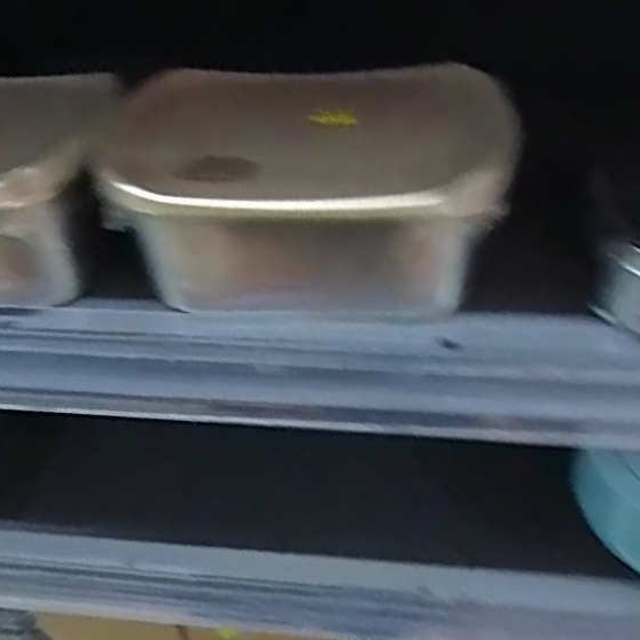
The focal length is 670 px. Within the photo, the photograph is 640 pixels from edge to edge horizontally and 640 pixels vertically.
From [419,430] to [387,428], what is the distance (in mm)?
16

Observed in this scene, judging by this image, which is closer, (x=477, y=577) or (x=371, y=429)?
(x=371, y=429)

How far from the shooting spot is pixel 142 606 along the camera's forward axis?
493 mm

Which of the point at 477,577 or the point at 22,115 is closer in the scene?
the point at 22,115

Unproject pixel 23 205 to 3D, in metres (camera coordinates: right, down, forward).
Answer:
(-0.131, -0.050, 0.295)

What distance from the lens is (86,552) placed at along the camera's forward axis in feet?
1.626

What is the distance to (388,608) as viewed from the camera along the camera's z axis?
1.555ft

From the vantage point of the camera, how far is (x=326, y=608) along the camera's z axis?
1.567 ft

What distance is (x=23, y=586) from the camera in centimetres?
49.6

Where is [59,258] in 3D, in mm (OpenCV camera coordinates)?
(-127, -30, 325)

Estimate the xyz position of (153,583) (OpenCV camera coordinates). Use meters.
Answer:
(-0.122, 0.192, 0.490)

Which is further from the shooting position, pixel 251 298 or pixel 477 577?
pixel 477 577

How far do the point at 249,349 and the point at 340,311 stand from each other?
4.8 centimetres

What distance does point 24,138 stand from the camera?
1.168ft

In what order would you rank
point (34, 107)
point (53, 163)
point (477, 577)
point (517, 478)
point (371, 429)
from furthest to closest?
point (517, 478) > point (477, 577) > point (34, 107) > point (371, 429) > point (53, 163)

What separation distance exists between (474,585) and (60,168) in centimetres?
38.0

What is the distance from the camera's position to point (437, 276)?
311 millimetres

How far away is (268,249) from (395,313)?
67 mm

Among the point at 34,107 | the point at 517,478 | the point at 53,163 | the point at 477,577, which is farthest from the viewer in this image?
the point at 517,478

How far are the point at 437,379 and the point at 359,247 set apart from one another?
72 millimetres

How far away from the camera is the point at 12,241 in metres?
0.307

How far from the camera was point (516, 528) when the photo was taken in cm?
56.6
